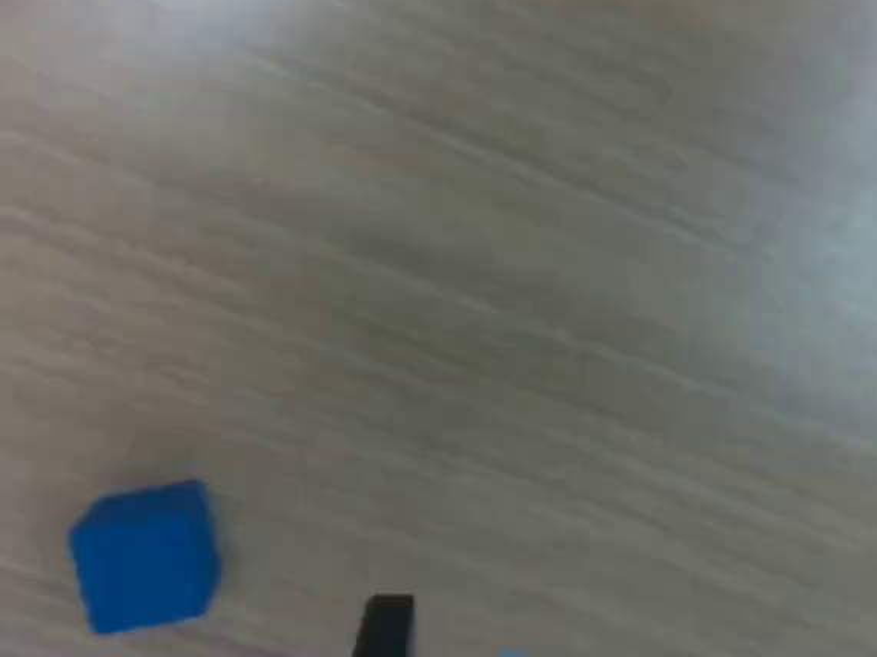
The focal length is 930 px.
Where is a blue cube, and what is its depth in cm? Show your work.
Position in the image: (145, 553)
Opposite edges: (77, 571), (214, 544)
Size in pixels = √((214 − 77)² + (571 − 544)²) = 140 px
Real size ≈ 3.1 cm
Distance from the camera = focal length × real size ÷ size in pixels = 930 × 3.1 ÷ 140 = 20.6 cm
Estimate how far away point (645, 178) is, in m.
0.242
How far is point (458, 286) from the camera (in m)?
0.239
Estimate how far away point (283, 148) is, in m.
0.230
